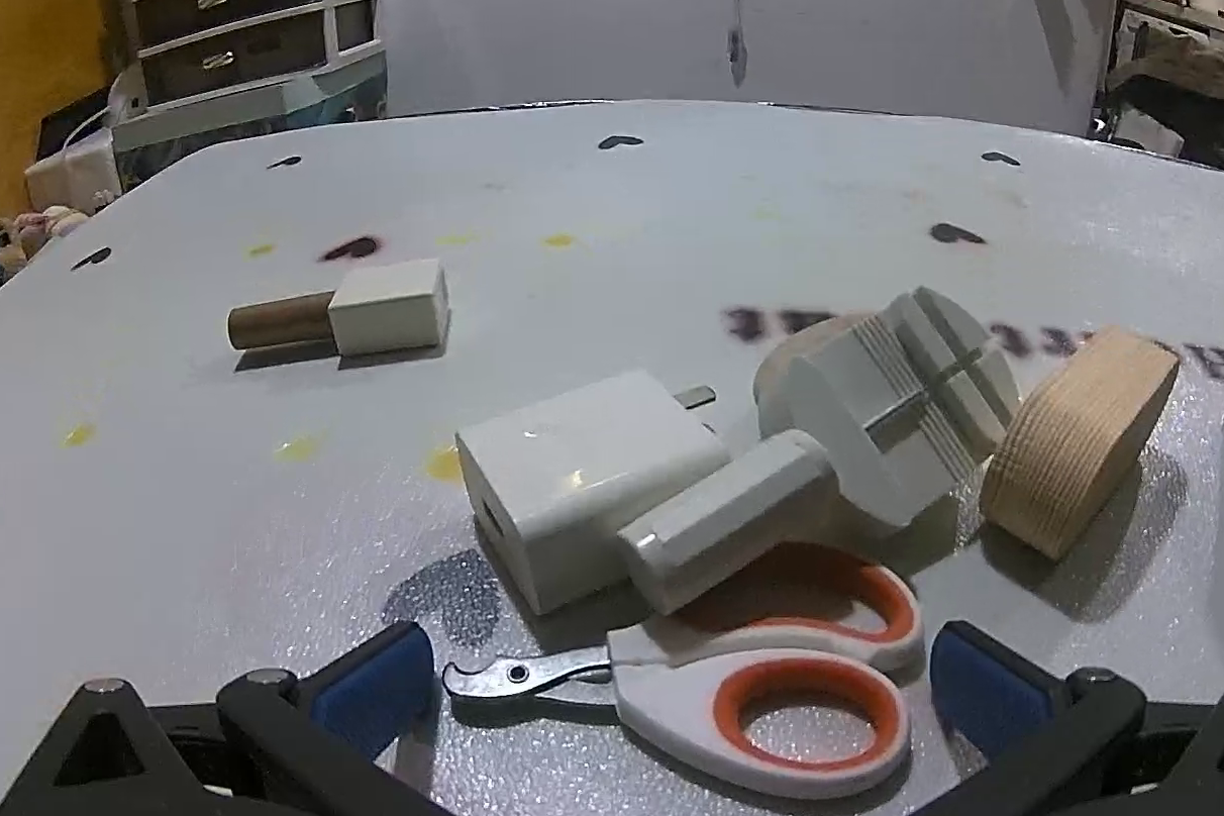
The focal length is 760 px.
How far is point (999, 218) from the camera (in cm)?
35.4
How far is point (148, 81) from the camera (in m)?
0.78
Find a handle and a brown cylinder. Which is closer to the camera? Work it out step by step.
Handle: pixel (776, 492), depth: about 14.9 cm
Brown cylinder: pixel (288, 318), depth: about 24.0 cm
Comparison: 14.9 < 24.0
Answer: handle
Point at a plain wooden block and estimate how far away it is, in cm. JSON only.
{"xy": [1085, 423], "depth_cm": 15.4}
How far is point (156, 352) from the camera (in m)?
0.26
